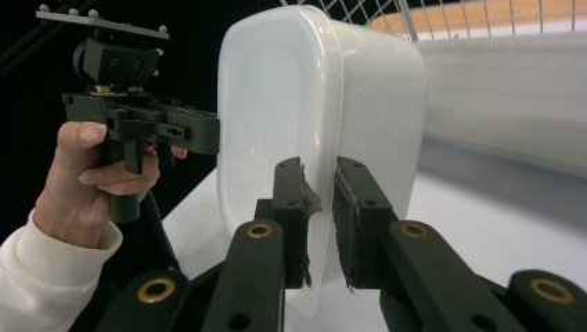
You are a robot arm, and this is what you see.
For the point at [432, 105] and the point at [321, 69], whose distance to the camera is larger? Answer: point at [432, 105]
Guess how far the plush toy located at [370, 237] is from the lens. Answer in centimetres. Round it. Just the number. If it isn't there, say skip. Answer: skip
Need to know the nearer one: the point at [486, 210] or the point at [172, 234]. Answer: point at [486, 210]
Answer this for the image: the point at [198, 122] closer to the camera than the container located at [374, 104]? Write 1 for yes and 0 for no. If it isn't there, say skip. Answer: 0
